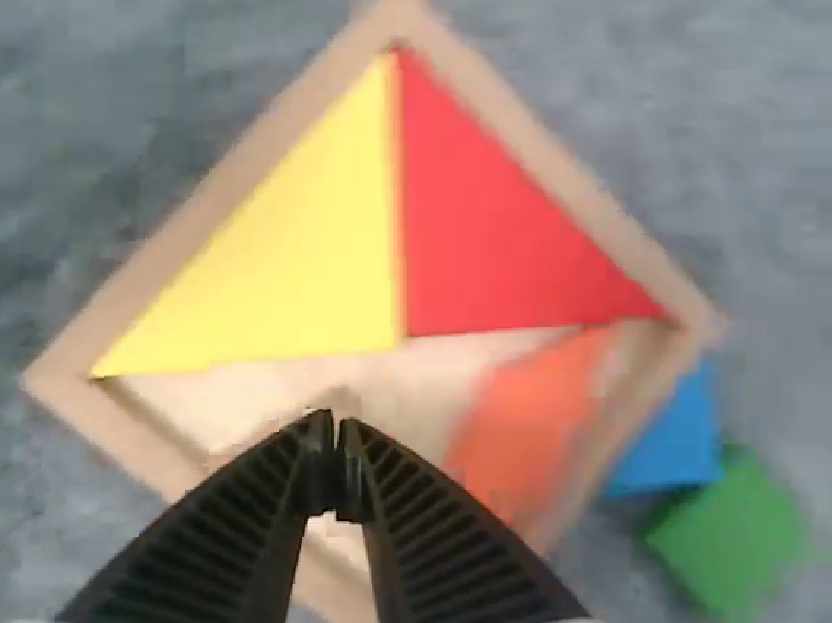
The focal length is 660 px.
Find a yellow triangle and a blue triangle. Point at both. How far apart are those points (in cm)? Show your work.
Yellow triangle: at (292, 279), depth ≈ 14.8 cm
Blue triangle: at (675, 454), depth ≈ 16.8 cm
Gap across the image ≈ 10.4 cm
Depth gap = 16.8 - 14.8 = 2.0 cm
Straight-line distance = √(gap across the image² + depth gap²) = √(10.4² + 2.0²) = 10.6 cm
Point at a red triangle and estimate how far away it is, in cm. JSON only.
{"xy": [497, 260], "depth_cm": 15.5}
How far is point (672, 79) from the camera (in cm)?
17.4
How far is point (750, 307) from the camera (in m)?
0.18
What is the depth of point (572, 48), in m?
0.17
